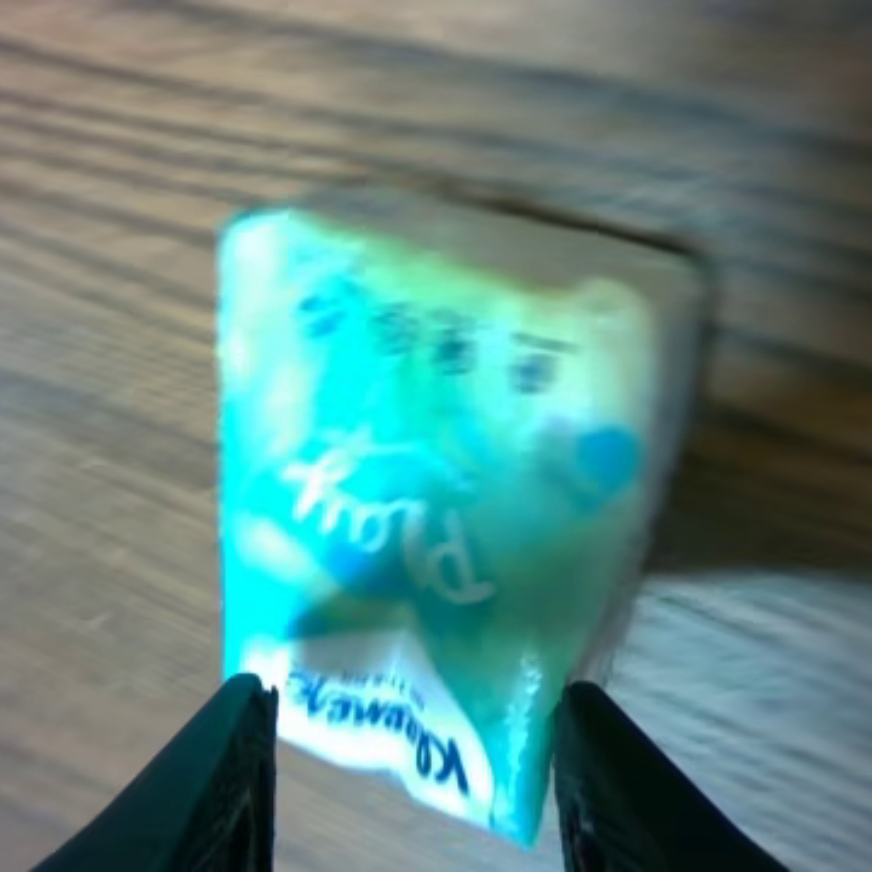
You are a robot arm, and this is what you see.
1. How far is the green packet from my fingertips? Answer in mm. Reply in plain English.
46 mm away.
